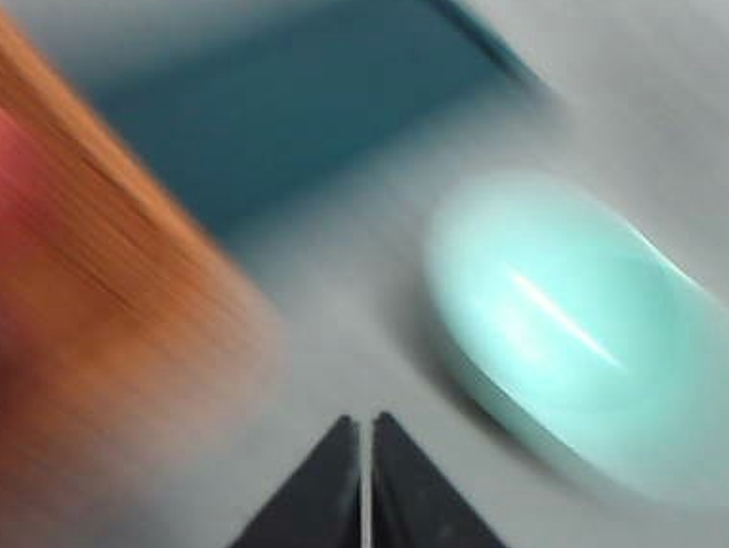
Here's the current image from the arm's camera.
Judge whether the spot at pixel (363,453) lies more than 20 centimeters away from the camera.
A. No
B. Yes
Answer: B
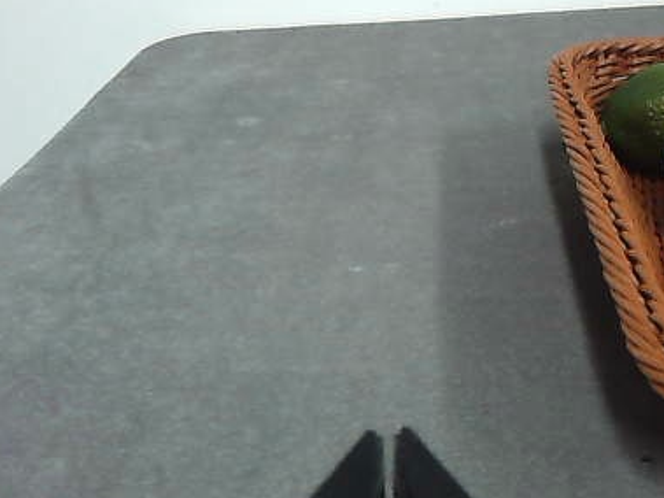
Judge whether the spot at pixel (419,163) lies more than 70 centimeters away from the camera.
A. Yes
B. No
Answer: B
